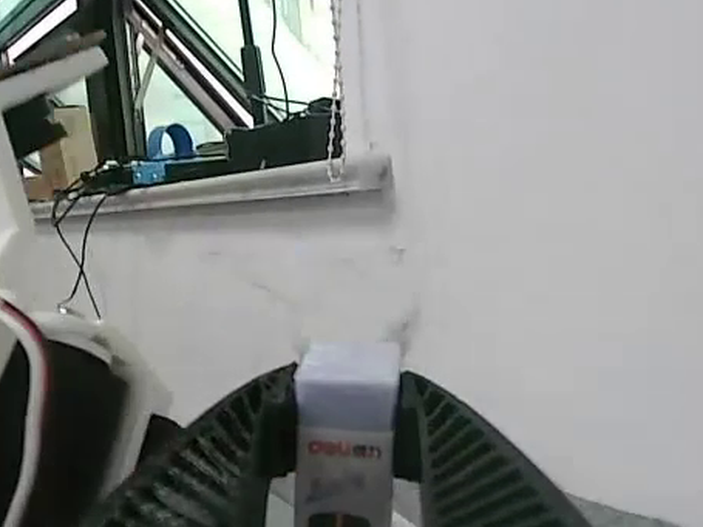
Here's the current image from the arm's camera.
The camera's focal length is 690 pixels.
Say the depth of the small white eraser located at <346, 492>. about 125 mm
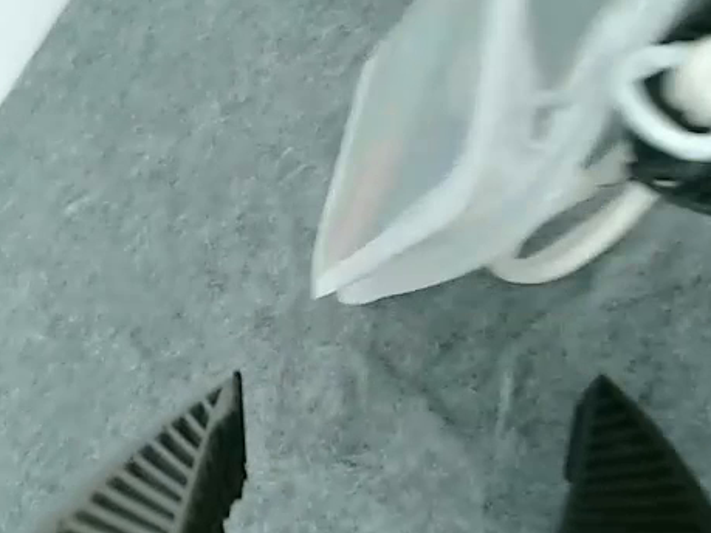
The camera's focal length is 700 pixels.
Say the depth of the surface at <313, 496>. about 313 mm
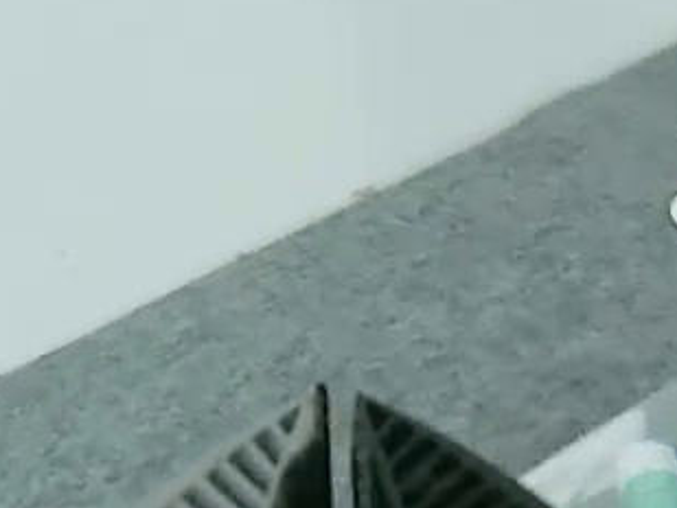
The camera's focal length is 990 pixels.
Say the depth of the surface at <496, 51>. about 509 mm
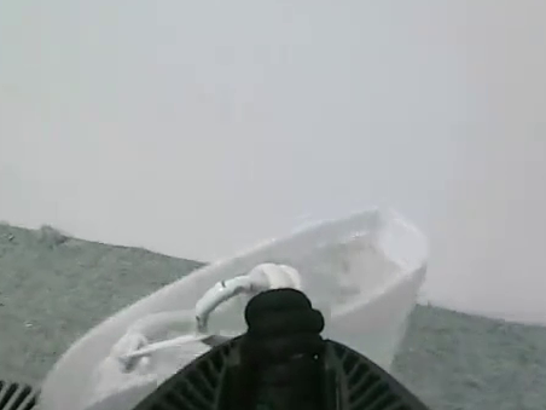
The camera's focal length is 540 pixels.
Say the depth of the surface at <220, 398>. about 107 mm
